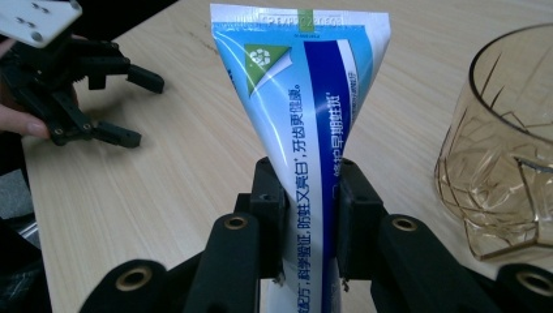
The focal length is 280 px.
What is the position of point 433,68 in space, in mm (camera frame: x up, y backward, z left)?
(85, -272, -152)

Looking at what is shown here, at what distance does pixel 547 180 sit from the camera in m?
0.122

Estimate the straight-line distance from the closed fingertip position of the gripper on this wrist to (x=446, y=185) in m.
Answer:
0.129

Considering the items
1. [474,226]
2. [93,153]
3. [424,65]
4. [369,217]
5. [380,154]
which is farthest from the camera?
[93,153]

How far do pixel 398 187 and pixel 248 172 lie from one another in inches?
4.90

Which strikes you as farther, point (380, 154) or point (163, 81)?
point (163, 81)

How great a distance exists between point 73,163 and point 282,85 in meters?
0.334

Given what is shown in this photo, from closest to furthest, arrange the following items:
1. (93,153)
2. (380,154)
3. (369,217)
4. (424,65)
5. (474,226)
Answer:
(369,217) < (474,226) < (380,154) < (424,65) < (93,153)

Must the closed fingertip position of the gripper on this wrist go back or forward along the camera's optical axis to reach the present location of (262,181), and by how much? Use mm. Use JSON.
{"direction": "back", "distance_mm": 28}

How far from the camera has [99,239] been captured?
252 millimetres

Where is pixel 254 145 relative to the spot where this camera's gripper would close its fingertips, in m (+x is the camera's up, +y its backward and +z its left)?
(0.017, -0.158, 0.029)

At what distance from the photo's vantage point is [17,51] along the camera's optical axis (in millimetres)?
243

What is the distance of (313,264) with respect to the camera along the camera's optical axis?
0.085 metres

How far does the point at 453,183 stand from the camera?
0.580 ft

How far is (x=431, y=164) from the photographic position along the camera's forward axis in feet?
0.721

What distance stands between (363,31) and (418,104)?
201 millimetres

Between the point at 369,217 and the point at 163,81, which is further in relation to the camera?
the point at 163,81

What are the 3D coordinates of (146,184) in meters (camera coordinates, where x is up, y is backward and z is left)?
(-0.028, -0.275, 0.126)

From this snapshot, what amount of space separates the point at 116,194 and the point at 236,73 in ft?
0.830

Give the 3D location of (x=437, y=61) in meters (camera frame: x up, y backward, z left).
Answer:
(0.092, -0.275, -0.158)

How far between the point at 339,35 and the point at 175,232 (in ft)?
0.700

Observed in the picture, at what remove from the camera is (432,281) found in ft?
0.167

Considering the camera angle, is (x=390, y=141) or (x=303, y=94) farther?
(x=390, y=141)

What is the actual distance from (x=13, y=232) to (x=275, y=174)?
49.5cm

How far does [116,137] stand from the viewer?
0.923ft

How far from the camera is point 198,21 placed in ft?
1.398

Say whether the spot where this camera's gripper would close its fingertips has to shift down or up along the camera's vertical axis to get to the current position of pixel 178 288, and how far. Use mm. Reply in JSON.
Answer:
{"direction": "down", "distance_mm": 22}
